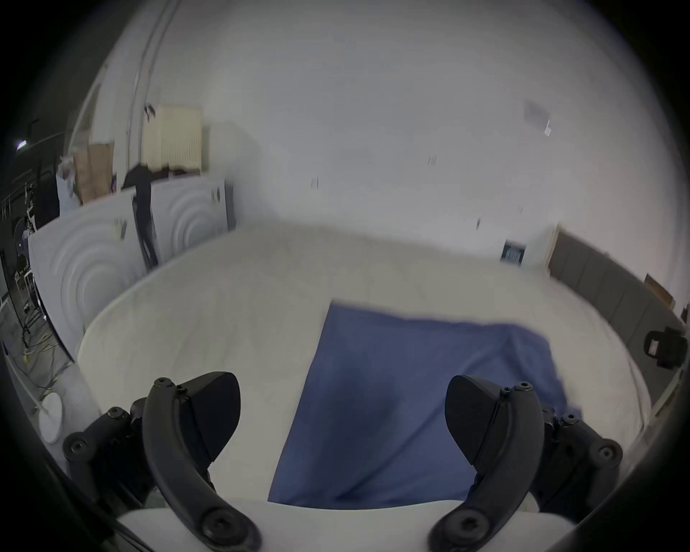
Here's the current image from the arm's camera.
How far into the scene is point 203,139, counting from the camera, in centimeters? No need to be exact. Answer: 108cm
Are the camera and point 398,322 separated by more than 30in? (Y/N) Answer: N
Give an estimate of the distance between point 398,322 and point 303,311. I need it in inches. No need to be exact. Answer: 9in
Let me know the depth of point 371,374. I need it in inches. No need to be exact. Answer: 14in
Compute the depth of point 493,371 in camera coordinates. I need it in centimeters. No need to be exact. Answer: 33cm
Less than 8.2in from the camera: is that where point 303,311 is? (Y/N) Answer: N
